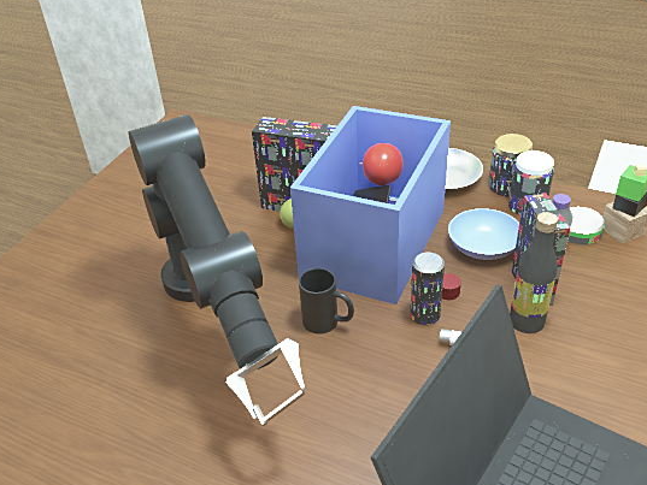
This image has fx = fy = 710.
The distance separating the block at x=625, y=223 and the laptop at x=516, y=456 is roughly 1.9 feet.
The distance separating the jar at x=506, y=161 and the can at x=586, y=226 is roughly 0.7 feet.
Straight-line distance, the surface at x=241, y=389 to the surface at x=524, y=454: 1.4 feet.
